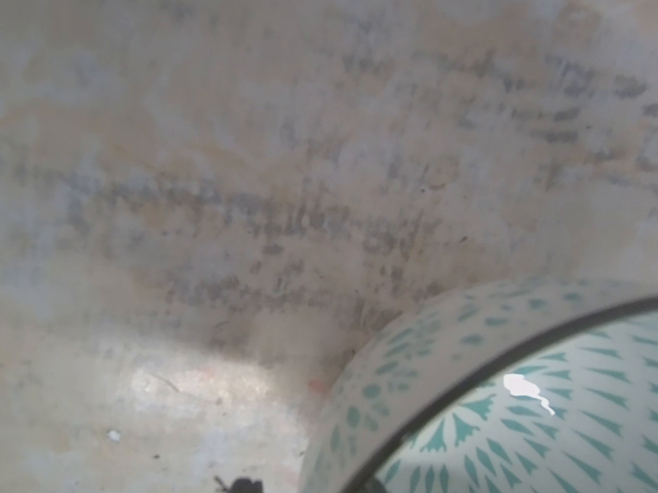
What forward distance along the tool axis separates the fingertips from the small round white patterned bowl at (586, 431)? Roughly 20 millimeters.
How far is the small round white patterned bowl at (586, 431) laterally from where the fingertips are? 85 millimeters to the right.
